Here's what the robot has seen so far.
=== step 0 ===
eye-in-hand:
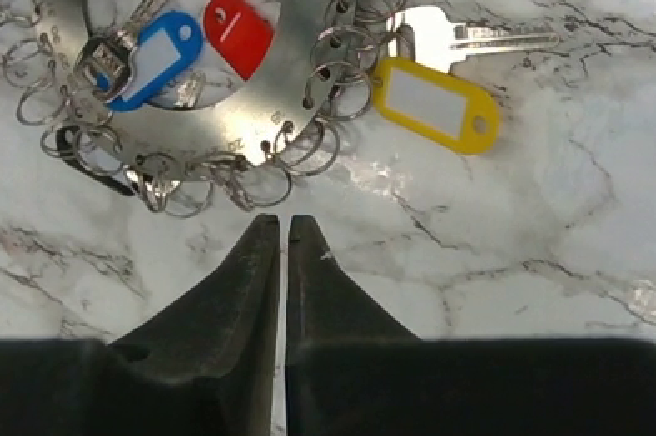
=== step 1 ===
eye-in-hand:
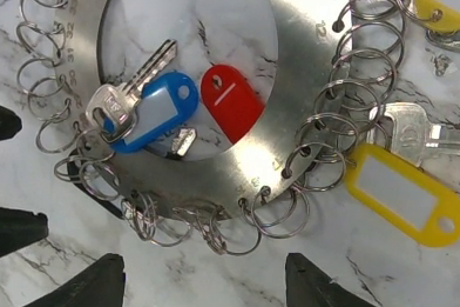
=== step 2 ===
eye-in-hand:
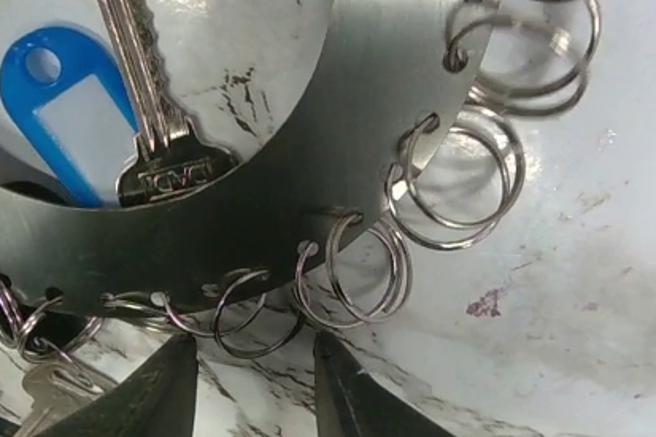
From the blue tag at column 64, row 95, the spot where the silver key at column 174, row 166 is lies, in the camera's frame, 0.8 inches to the right, 0.5 inches down and 0.2 inches forward.
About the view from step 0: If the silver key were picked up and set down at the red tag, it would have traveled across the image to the left.
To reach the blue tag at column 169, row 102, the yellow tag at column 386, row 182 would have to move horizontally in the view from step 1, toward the left.
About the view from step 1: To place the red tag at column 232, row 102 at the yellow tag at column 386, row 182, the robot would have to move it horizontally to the right in the image.
